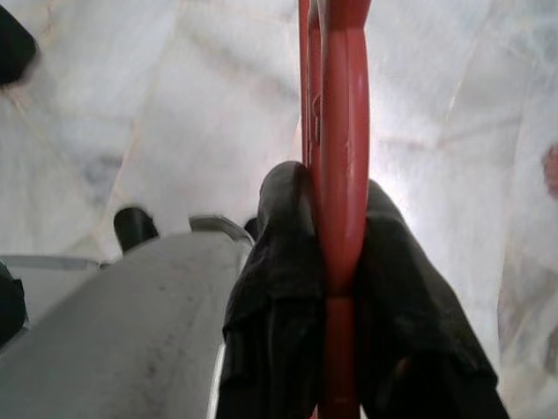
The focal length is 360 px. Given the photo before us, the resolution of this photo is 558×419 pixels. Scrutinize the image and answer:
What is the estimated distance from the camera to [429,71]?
63.8 cm

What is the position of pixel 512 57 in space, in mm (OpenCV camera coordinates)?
(423, -275, 638)

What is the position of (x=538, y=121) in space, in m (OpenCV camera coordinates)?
(0.476, -0.162, 0.647)

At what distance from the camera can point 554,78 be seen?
2.105ft

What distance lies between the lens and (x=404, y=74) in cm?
63.7

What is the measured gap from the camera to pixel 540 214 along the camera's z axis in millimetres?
661

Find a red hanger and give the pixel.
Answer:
(342, 130)

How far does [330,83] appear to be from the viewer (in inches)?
2.37

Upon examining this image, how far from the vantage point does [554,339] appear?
0.68m

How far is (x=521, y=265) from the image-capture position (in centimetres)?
66.7

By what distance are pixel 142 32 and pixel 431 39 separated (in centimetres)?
52.1

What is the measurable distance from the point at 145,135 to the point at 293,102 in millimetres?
272

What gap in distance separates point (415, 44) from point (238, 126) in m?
0.35

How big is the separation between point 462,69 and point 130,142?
0.62 m

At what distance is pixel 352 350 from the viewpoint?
0.06 m
